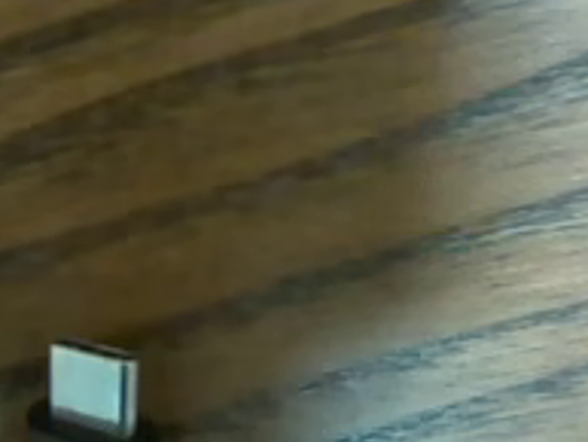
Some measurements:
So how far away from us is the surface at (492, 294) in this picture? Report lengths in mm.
Its depth is about 89mm.
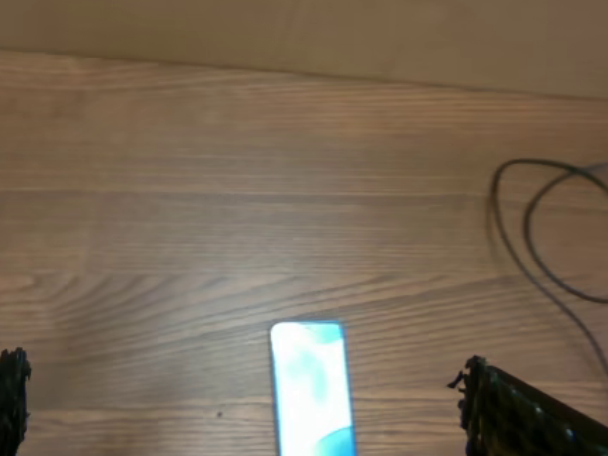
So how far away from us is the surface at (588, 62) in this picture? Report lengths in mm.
Its depth is about 629mm.
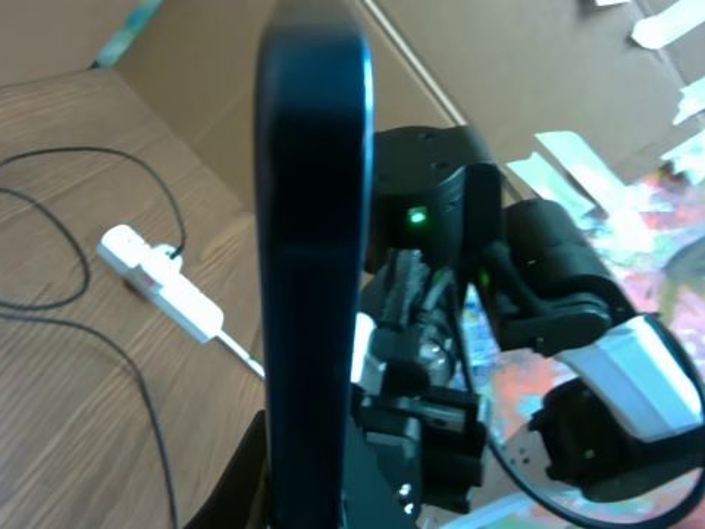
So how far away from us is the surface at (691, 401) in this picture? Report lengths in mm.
Its depth is about 371mm.
